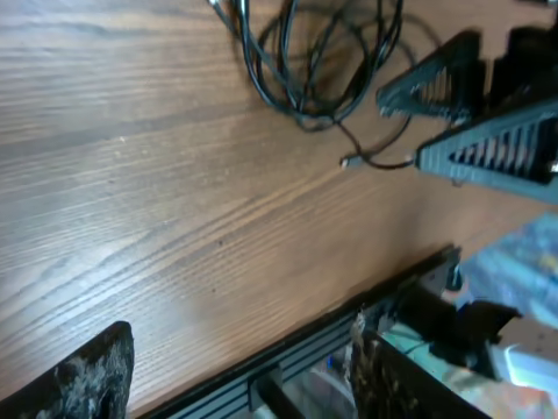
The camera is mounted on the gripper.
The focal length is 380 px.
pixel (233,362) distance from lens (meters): 0.434
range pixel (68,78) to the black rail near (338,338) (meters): 0.439
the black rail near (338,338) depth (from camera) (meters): 0.516
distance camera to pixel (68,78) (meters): 0.235
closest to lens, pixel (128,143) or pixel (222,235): pixel (128,143)
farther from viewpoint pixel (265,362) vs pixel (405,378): pixel (265,362)
